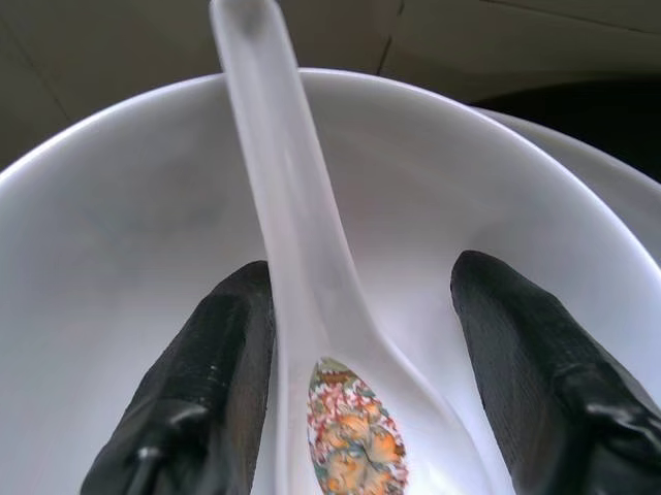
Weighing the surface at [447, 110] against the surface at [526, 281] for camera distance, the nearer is the surface at [526, 281].
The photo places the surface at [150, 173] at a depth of 9.5 centimetres.
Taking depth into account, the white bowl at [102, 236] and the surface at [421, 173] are 8.0 centimetres apart.
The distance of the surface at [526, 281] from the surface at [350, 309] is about 4.4 centimetres.
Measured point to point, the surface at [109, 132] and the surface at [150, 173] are 1.3 centimetres apart.
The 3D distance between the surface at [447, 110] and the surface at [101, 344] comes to 10.0 centimetres.
